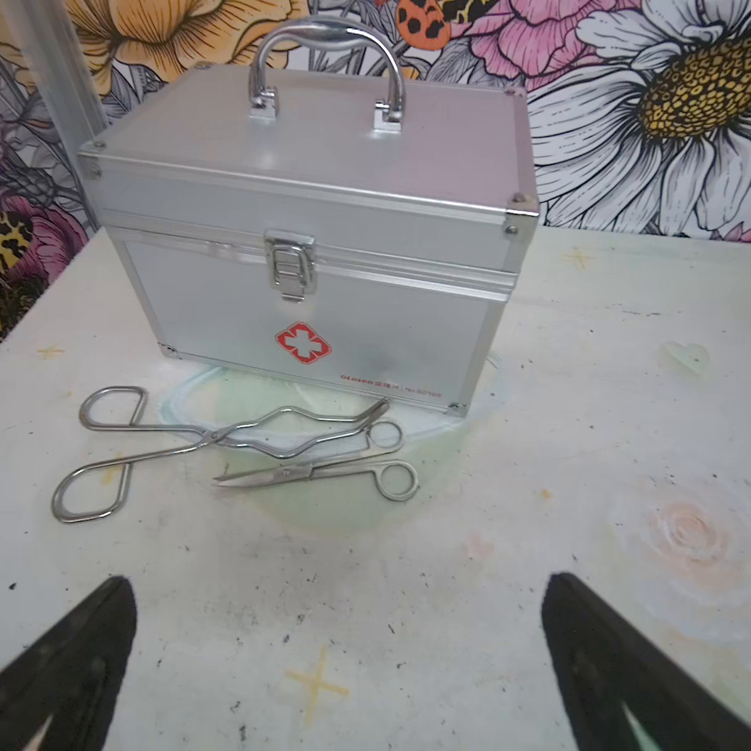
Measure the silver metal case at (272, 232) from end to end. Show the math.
Actual span ≈ 25.0 cm
Edges: (98, 216), (523, 255)
Span in the image = √((523 - 98)² + (255 - 216)²) = 427 px
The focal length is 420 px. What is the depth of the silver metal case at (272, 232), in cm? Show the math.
Depth = focal length × actual span / span in the image = 420 × 25.0 / 427 = 24.6 cm
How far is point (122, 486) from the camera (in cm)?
28.1
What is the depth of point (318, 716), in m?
0.210
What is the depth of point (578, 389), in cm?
33.8
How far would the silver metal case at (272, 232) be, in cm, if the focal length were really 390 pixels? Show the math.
Depth = focal length × actual span / span in the image = 390 × 25.0 / 427 = 22.8 cm
